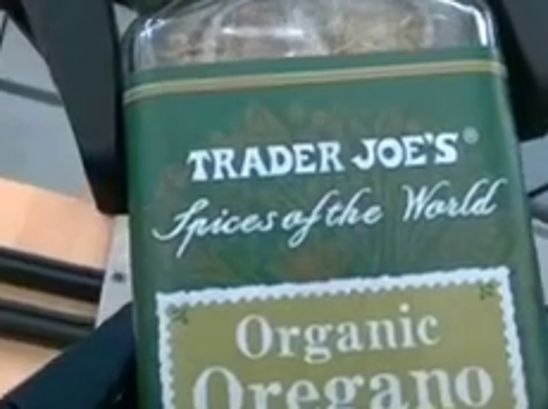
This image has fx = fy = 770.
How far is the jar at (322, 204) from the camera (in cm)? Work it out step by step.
Real size ≈ 4.0 cm
Endpoints: (133, 215), (523, 193)
Size in the image = sqrt((523 - 133)^2 + (215 - 193)^2) = 391 px
Distance from the camera = focal length * real size / size in the image = 770 * 4.0 / 391 = 7.9 cm
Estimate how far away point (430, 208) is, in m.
0.078
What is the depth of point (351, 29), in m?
0.084
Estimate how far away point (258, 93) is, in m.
0.081
